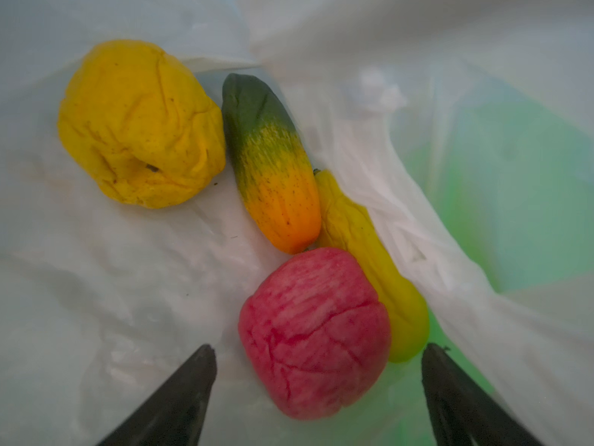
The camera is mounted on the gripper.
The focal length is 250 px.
<question>To give the green-to-orange oval fruit at (x=271, y=165) more sideways clearance from the yellow-green long fruit at (x=375, y=275), which way should the green-to-orange oval fruit at (x=271, y=165) be slid in the image, left or right?</question>
<answer>left</answer>
<question>Would pushing the red fruit at (x=314, y=333) to the right, as seen from the camera, move it toward the yellow round fruit at (x=141, y=123)?</question>
<answer>no</answer>
<question>If this photo were mirrored by mistake, on which side of the yellow-green long fruit at (x=375, y=275) would the green-to-orange oval fruit at (x=271, y=165) appear, right or left?</question>
<answer>right</answer>
<question>Imagine looking back at the camera from the far side of the scene. Would the red fruit at (x=314, y=333) be on your right or left compared to the yellow round fruit at (x=141, y=123)?</question>
<answer>left</answer>
